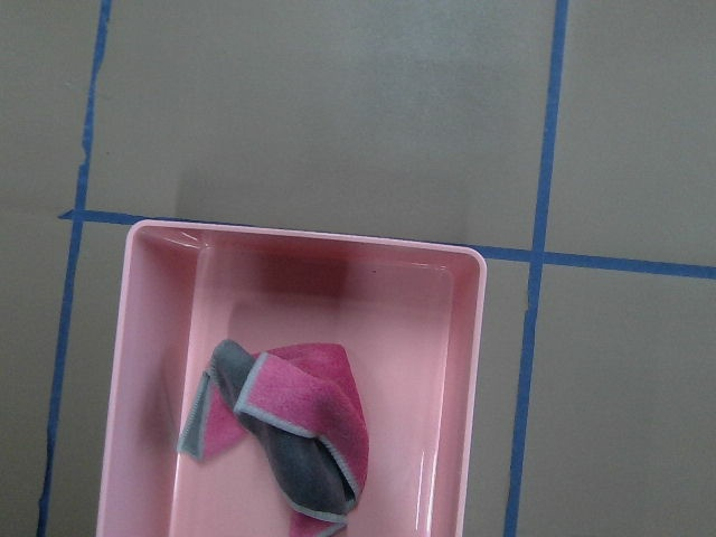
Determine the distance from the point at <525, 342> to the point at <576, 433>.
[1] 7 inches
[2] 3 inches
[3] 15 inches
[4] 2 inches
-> [2]
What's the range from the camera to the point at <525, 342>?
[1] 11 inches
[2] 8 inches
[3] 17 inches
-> [3]
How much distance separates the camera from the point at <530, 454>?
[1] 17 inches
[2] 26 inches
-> [1]
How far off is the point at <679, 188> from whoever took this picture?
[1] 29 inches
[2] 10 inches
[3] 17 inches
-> [3]
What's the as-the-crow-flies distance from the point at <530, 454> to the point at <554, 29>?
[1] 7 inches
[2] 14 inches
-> [2]
